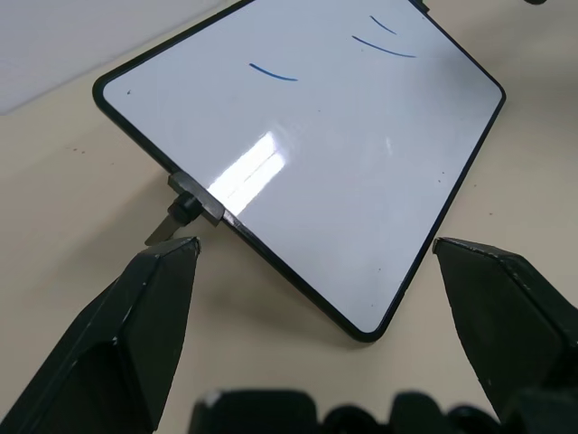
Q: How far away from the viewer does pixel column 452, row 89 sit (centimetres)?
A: 29.9
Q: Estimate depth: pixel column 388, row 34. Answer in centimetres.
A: 29.2
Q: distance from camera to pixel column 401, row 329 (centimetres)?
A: 19.4
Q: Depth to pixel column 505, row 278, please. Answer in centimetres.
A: 7.2
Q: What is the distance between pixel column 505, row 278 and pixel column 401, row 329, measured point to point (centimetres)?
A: 13.3
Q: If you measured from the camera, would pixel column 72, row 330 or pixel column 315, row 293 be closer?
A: pixel column 72, row 330
